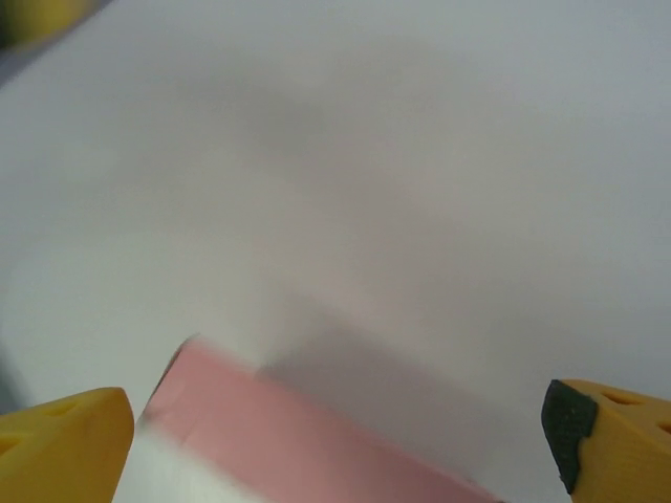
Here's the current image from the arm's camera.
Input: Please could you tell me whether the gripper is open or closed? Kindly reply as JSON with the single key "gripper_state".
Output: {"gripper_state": "open"}
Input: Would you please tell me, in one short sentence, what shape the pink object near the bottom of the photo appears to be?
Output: The pink object appears to be a long, roughly rectangular block or bar.
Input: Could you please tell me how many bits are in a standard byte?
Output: Eight bits
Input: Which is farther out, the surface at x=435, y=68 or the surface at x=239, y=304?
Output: That's the surface at x=435, y=68.
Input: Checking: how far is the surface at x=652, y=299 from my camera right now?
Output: I'd say 0.256 meters.
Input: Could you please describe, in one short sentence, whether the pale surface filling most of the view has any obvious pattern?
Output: The pale surface looks plain, with only soft shadows and no obvious pattern.
